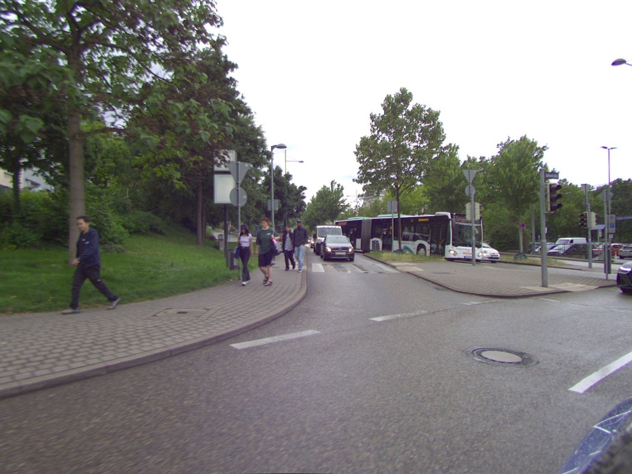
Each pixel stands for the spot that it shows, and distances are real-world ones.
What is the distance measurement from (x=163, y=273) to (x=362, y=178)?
14.8m

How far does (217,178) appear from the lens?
750 inches

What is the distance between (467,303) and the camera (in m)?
8.86

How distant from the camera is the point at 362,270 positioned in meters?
16.2

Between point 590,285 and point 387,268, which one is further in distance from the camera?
point 387,268

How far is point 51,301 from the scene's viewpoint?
6.82 meters

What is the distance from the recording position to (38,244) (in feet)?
41.9

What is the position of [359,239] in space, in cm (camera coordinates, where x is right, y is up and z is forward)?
(377, -25, 3450)

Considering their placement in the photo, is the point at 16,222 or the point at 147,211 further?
the point at 147,211

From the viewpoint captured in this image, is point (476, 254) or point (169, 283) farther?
point (476, 254)

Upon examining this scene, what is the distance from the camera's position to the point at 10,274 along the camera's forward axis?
26.1 feet

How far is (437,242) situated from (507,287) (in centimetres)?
1417

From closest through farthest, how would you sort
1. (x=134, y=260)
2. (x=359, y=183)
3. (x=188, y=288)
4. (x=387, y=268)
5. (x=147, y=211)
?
(x=188, y=288), (x=134, y=260), (x=387, y=268), (x=359, y=183), (x=147, y=211)

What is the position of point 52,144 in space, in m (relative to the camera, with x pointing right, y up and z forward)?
(-8.54, 2.88, 12.17)

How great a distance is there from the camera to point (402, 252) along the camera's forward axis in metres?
23.3

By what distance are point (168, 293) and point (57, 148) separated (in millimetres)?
7613

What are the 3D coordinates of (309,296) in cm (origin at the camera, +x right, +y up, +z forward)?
(-16, -136, 942)

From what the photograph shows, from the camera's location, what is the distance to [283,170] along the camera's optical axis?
40.1 m

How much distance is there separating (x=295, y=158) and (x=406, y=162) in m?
27.4

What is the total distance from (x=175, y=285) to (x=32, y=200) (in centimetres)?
1002

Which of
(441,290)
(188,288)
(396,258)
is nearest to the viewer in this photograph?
(188,288)

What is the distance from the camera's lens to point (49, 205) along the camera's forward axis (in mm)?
12642

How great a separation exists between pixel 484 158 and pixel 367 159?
24.4 m
